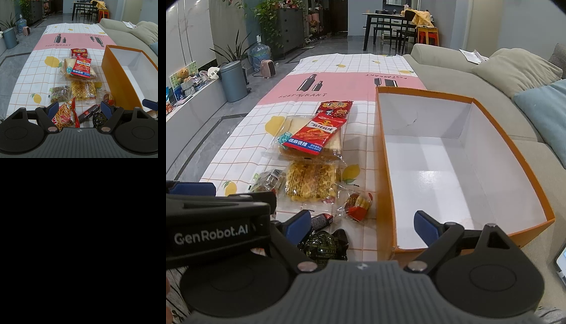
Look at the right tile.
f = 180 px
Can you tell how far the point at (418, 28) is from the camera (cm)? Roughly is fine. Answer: Approximately 218 centimeters.
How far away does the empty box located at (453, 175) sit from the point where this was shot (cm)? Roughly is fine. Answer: Approximately 33 centimeters.
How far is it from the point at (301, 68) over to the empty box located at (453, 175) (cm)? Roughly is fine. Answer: Approximately 81 centimeters.
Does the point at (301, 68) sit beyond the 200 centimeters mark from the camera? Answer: No.
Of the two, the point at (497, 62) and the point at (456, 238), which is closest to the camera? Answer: The point at (456, 238).
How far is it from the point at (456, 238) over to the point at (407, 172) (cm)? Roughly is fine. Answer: Approximately 26 centimeters.
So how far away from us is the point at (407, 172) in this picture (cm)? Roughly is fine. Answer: Approximately 33 centimeters.
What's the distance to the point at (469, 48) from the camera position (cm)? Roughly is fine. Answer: Approximately 190 centimeters.
